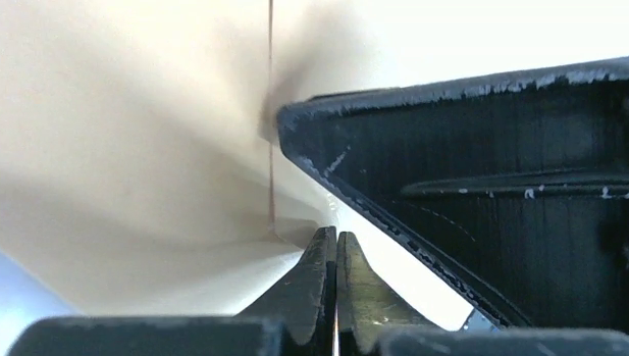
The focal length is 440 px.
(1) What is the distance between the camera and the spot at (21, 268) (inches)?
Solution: ~3.7 inches.
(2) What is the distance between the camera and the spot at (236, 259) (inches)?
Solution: ~5.2 inches.
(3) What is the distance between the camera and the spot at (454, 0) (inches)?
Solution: ~5.6 inches.
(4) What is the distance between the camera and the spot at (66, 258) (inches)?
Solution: ~3.9 inches.
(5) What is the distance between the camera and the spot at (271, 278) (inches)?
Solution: ~5.8 inches.
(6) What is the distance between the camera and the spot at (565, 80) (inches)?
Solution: ~3.1 inches.
